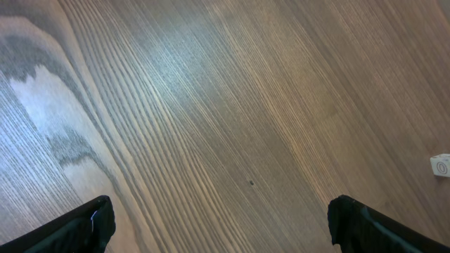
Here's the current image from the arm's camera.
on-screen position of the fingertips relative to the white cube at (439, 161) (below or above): Below.
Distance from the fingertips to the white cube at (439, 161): 44 cm.
